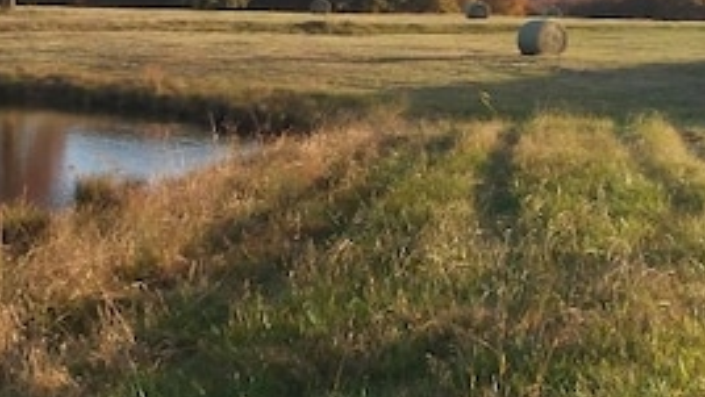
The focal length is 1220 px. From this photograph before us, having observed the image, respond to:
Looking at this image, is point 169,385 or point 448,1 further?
point 448,1

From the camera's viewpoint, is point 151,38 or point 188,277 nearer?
point 188,277

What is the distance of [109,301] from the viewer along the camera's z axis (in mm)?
8675

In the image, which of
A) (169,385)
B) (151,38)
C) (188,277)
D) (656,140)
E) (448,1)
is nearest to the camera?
(169,385)

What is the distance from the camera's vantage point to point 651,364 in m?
6.14

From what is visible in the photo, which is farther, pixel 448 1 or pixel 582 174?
pixel 448 1

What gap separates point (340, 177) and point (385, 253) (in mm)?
4905

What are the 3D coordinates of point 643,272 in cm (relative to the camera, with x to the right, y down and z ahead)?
(182, 46, 801)

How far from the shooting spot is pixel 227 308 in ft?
27.5

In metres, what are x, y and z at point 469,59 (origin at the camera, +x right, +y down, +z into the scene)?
(3.31, -4.01, 35.52)

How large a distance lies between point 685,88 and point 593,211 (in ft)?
58.5

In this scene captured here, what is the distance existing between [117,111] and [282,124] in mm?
5704

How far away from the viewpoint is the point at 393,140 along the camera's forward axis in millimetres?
17223

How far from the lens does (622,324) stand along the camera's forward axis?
22.0 feet

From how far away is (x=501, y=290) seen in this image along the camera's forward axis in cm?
766

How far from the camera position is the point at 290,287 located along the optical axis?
27.8ft

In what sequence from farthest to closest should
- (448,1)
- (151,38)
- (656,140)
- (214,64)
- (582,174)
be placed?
(448,1) > (151,38) > (214,64) > (656,140) > (582,174)

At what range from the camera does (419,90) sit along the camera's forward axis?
87.8 ft

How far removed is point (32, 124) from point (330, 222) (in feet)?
53.3

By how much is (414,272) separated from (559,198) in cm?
307

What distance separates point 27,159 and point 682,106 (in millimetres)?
12035

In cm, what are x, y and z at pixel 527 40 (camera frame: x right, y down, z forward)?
(514, -471, 3702)

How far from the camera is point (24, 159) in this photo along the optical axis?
21.3 m
